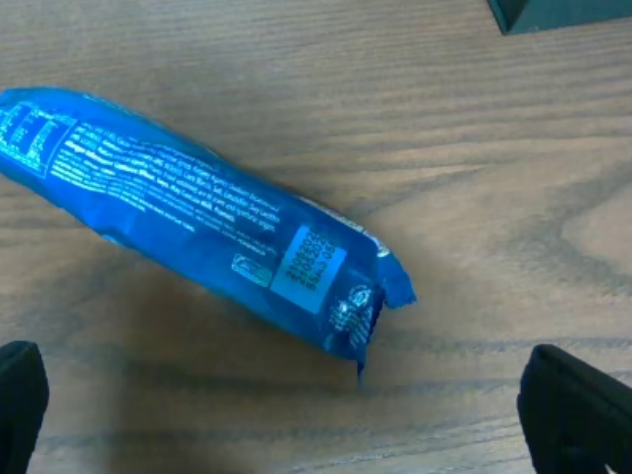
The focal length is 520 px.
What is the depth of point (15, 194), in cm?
21.6
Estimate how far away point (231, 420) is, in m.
0.18
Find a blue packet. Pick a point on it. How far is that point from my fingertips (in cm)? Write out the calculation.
Where the fingertips would meet: at (273, 372), depth ≈ 9.5 cm
Blue packet: at (272, 251), depth ≈ 16.5 cm
Forward = object depth - fingertip depth = 16.5 - 9.5 = 7.0 cm
Right of the fingertips ≈ -0.1 cm
Down from the fingertips ≈ -1.4 cm
Total distance = √(forward² + right² + down²) = √(7.0² + (-0.1)² + (-1.4)²) = 7.1 cm
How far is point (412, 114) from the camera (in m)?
0.23
